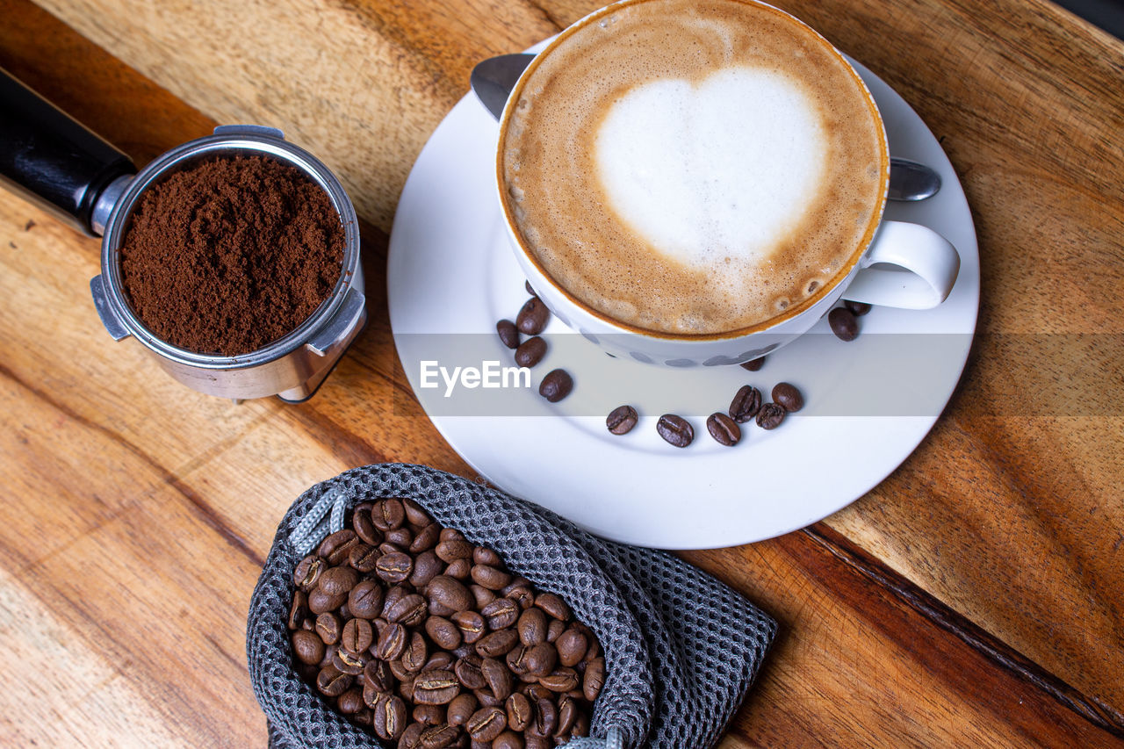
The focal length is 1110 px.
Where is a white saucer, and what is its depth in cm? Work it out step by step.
Pixel: (643, 465)
Opposite edges: (392, 321), (935, 416)
Size in pixels = √((935 - 392)² + (416 - 321)²) = 551 px
Actual size ≈ 15.0 cm
Depth = focal length · actual size / size in pixels = 1110 · 15.0 / 551 = 30.2 cm
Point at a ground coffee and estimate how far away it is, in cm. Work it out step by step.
Pixel: (232, 253)
Opposite edges: (126, 293), (337, 215)
Size in pixels = √((337 - 126)² + (293 - 215)²) = 225 px
Actual size ≈ 5.8 cm
Depth = focal length · actual size / size in pixels = 1110 · 5.8 / 225 = 28.6 cm
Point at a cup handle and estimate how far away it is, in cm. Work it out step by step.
Pixel: (906, 268)
Opposite edges: (843, 291), (959, 255)
Size in pixels = √((959 - 843)² + (291 - 255)²) = 121 px
Actual size ≈ 2.9 cm
Depth = focal length · actual size / size in pixels = 1110 · 2.9 / 121 = 26.6 cm
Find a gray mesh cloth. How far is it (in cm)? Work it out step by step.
Pixel: (601, 585)
Opposite edges: (260, 580), (767, 644)
Size in pixels = √((767 - 260)² + (644 - 580)²) = 511 px
Actual size ≈ 13.3 cm
Depth = focal length · actual size / size in pixels = 1110 · 13.3 / 511 = 28.9 cm
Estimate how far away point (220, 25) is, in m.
0.338
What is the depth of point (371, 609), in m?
0.287
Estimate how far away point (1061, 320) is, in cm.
31.4
